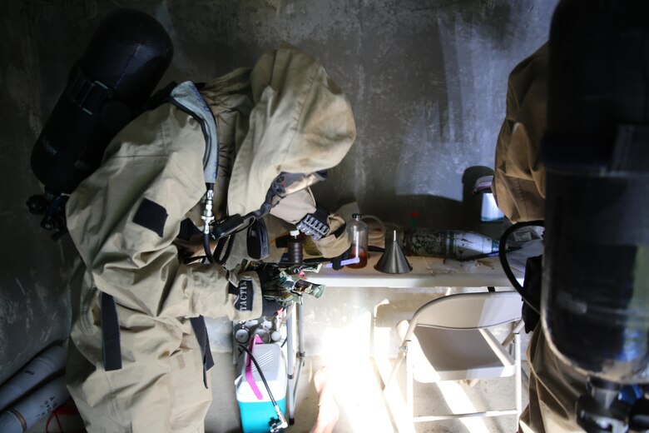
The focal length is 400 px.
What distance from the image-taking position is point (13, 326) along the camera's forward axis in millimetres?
1705

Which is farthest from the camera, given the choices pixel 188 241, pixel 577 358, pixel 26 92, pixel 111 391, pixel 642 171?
pixel 26 92

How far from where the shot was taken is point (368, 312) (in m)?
2.26

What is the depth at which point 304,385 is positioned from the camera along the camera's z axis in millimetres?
2113

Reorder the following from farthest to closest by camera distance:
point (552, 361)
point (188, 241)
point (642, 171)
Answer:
1. point (188, 241)
2. point (552, 361)
3. point (642, 171)

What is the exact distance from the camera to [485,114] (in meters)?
1.93

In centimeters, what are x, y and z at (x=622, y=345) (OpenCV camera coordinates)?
(41, 18, 54)

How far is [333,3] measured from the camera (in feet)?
5.98

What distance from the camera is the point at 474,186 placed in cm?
197

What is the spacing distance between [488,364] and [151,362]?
1234 mm

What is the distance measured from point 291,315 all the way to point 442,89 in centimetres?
129

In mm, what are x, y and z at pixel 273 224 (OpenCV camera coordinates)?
(-221, 34, 1708)

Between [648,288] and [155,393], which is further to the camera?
[155,393]

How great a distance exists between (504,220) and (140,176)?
1.65 meters

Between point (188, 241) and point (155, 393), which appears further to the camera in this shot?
point (188, 241)

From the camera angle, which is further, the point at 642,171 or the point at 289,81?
the point at 289,81

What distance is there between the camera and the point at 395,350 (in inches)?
91.9

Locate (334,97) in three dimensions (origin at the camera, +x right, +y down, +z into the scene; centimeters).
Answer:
(2, -31, 103)

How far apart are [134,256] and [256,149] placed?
1.32 ft

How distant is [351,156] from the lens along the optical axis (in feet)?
6.61

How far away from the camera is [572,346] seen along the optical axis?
0.58 metres

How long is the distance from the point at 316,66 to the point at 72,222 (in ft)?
2.45

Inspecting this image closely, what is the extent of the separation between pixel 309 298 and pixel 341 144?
4.47 feet
